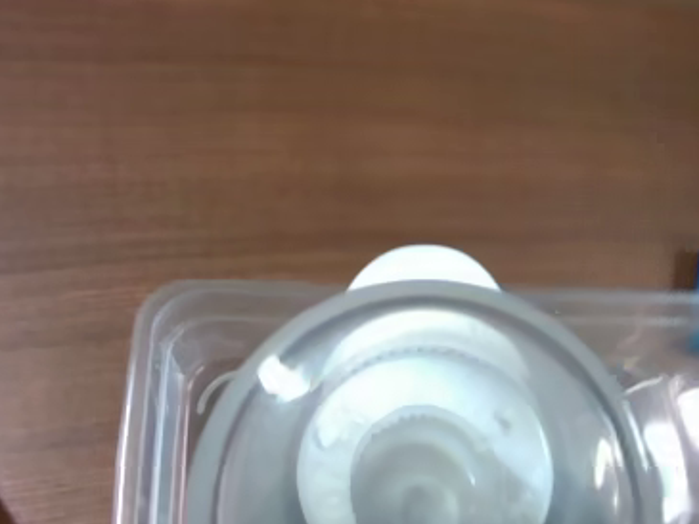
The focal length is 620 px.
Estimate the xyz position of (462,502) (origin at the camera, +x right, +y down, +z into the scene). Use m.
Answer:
(0.013, 0.027, 0.070)

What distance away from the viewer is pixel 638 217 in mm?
433

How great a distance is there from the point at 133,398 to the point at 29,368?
0.407ft

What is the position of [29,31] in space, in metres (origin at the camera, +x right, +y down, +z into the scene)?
(-0.198, -0.145, 0.418)

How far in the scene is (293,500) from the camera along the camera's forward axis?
7.5cm

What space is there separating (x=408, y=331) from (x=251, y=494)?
0.091 ft

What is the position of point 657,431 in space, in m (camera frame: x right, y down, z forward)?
(0.192, 0.106, 0.365)

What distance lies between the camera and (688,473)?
0.358m

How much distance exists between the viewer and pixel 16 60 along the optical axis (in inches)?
16.06

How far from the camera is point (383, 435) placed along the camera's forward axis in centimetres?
7.4

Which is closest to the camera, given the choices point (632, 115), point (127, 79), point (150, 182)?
point (150, 182)

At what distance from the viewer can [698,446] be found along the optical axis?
0.365 m

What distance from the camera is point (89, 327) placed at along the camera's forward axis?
34.9 centimetres

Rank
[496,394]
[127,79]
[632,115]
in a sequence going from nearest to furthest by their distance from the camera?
[496,394], [127,79], [632,115]

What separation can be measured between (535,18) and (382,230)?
24.4cm

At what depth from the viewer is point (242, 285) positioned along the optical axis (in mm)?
267

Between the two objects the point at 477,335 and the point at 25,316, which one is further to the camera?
the point at 25,316

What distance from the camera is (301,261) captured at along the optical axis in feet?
1.253

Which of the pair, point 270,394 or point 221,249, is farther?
point 221,249

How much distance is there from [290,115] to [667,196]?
0.284 meters

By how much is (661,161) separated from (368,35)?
0.804 ft

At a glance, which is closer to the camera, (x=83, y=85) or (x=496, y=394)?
(x=496, y=394)

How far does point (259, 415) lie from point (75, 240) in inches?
12.57
